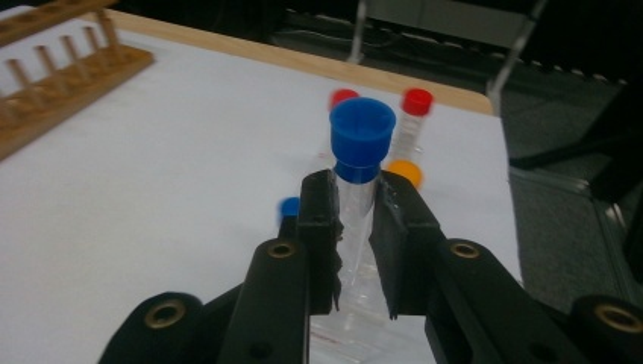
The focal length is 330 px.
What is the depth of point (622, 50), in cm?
176.5
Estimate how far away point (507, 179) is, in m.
0.36
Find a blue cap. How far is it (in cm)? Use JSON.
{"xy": [361, 132], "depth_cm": 7.7}
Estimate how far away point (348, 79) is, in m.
0.52
